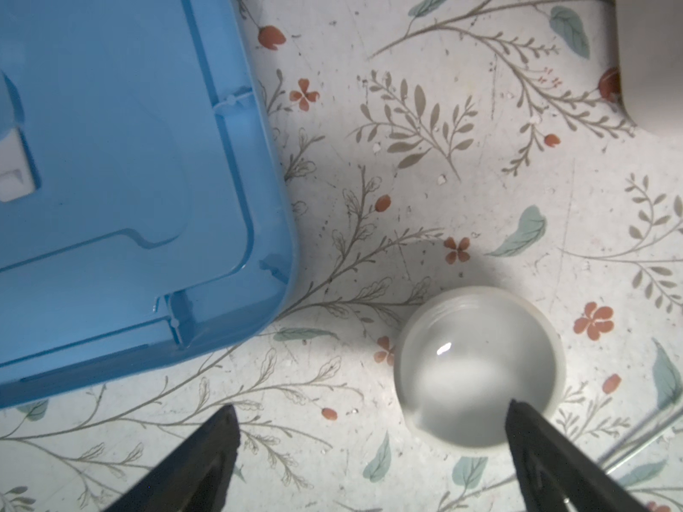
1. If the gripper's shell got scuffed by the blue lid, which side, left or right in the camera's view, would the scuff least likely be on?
right
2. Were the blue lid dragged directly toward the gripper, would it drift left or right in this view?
right
